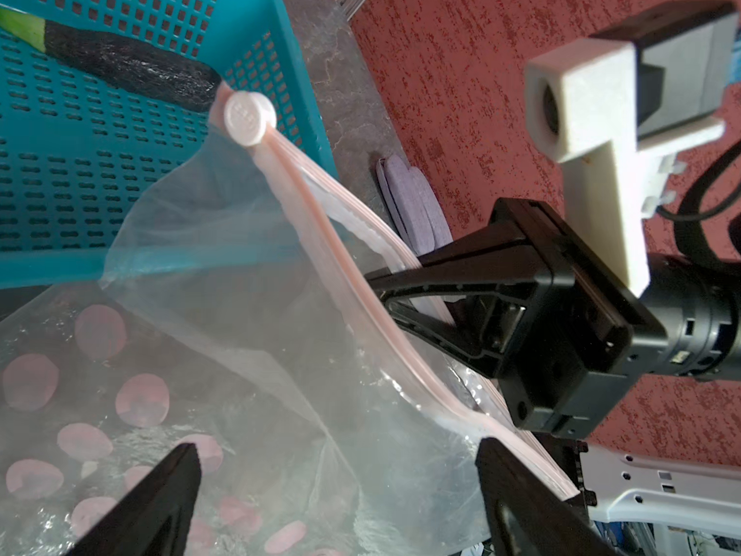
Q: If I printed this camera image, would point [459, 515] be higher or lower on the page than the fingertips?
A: Lower.
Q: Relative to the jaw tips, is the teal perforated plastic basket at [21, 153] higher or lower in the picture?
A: Higher.
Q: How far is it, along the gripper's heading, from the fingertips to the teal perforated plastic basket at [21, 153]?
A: 0.172 meters.
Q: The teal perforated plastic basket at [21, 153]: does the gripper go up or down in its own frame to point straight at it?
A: Up.
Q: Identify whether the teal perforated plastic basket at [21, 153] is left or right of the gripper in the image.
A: Left.
